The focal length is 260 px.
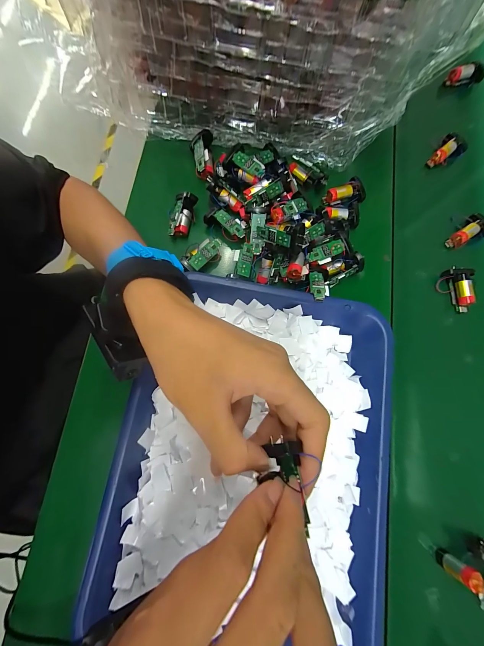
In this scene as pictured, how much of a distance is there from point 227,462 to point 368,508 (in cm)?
18.8

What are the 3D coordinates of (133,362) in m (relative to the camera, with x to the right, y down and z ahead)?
(-0.084, 0.030, 0.198)

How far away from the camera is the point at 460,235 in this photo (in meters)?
0.32

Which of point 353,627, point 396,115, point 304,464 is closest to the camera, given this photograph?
point 304,464

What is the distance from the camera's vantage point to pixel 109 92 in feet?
0.99

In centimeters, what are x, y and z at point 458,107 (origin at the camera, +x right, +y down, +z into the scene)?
(35.8, -35.5, 42.3)

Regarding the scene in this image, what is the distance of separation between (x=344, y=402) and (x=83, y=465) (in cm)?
28.3

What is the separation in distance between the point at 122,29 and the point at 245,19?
4.78 inches

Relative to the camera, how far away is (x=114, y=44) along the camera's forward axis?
0.26 meters

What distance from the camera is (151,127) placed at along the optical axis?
0.33 m

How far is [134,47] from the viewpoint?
257 mm

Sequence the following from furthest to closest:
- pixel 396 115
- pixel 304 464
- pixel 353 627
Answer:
pixel 396 115 > pixel 353 627 > pixel 304 464

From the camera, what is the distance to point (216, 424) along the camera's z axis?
143 millimetres

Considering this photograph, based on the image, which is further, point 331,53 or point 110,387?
point 110,387

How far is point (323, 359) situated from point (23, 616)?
362 mm

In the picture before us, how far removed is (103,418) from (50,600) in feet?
0.52

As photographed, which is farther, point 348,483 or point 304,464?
point 348,483

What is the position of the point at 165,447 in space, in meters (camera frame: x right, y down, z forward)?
(-0.075, 0.122, 0.250)

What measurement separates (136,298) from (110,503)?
7.23 inches

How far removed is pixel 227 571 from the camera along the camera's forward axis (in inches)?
3.86

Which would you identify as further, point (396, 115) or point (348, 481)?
point (396, 115)

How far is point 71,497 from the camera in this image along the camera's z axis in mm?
260

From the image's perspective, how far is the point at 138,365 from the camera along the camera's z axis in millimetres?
205
